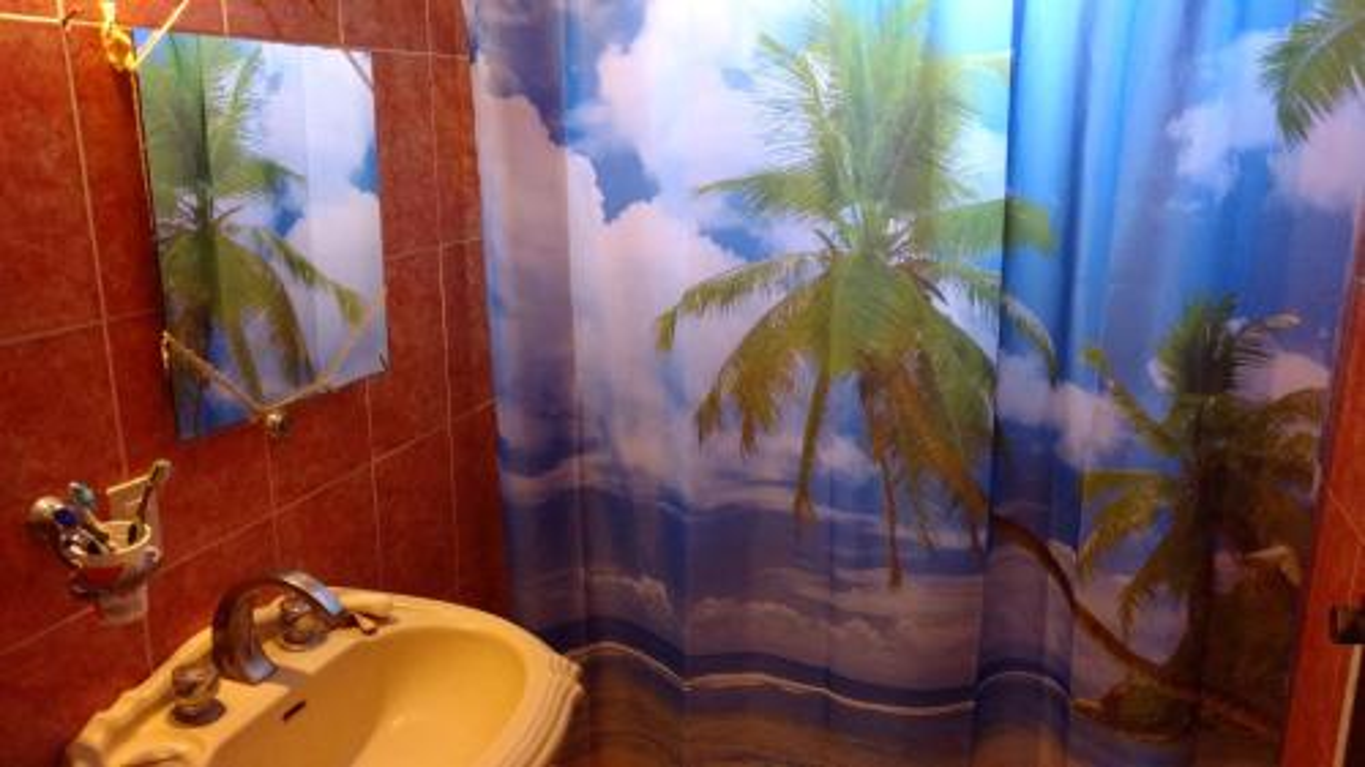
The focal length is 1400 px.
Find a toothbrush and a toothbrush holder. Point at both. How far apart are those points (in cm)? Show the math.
Toothbrush: pixel (148, 498), depth ≈ 141.5 cm
Toothbrush holder: pixel (118, 571), depth ≈ 131.9 cm
Gap in the image plane ≈ 6.2 cm
Depth gap = 141.5 − 131.9 = 9.6 cm
Straight-line distance = √(gap in the image plane² + depth gap²) = √(6.2² + 9.6²) = 11.4 cm
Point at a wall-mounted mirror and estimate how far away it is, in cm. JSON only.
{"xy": [263, 222], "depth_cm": 156.2}
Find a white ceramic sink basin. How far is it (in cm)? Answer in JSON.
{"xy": [358, 700], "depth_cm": 160.7}
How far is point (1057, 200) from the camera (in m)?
1.643
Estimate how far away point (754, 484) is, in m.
1.872
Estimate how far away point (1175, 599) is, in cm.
167.1
